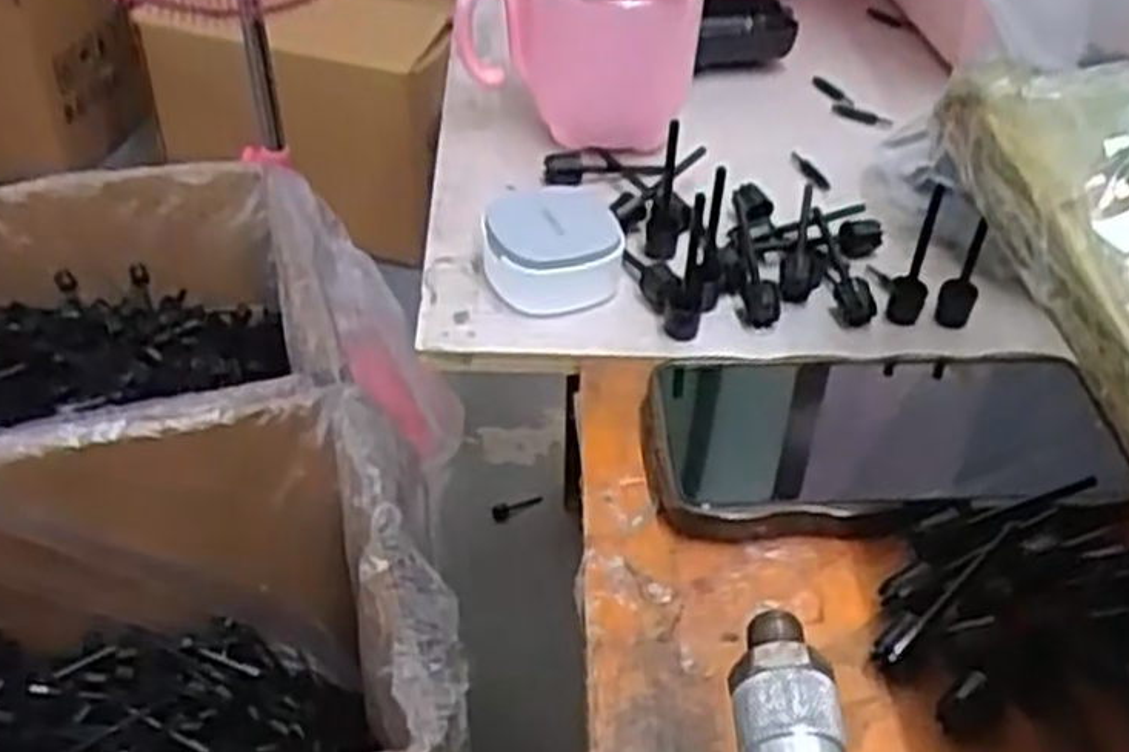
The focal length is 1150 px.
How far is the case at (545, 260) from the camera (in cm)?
47.3
